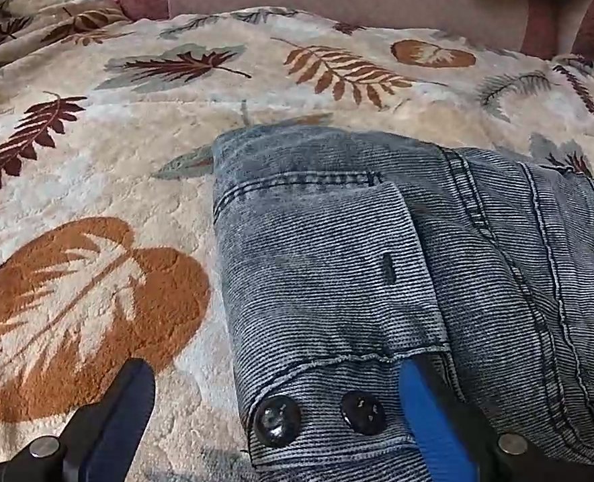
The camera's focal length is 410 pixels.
The camera is separated from the spot at column 492, row 231 by 0.16 meters.
Measured from the camera, the farther of the spot at column 538, row 239 and the spot at column 445, row 21 is the spot at column 445, row 21.
The range from the camera to the spot at column 330, row 221 is 0.15 meters.
